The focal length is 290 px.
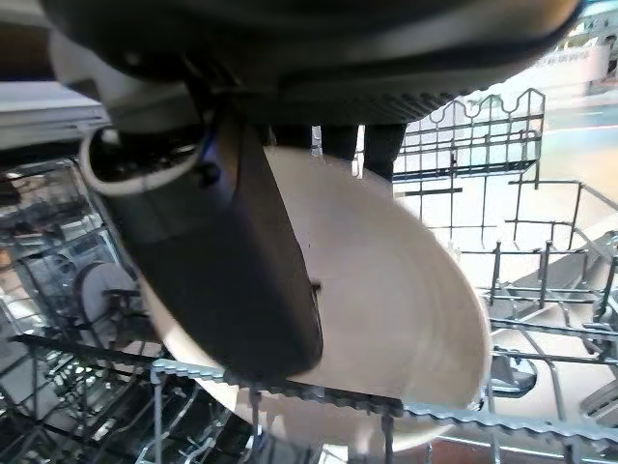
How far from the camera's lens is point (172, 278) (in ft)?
0.233

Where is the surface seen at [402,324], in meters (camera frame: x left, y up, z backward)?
(-0.049, -0.042, -0.150)

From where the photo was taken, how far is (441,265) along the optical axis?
12.3cm

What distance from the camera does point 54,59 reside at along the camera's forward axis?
5.5 centimetres

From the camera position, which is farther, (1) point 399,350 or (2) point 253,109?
(1) point 399,350

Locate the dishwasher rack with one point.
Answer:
[521,125]

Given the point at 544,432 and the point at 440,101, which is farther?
the point at 544,432

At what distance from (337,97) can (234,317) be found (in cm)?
6.2

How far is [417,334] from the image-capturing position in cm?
14.9

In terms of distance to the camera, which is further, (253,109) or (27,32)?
(27,32)

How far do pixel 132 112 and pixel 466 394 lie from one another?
6.37 inches

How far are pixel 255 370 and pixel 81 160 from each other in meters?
0.087

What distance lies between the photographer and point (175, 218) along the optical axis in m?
0.057

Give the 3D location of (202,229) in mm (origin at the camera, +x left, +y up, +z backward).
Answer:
(21, 3, -59)

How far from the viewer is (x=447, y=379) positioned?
0.140 meters

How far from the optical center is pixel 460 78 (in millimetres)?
54

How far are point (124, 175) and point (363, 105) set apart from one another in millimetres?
53

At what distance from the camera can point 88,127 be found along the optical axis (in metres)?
0.261

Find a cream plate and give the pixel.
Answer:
(406, 318)
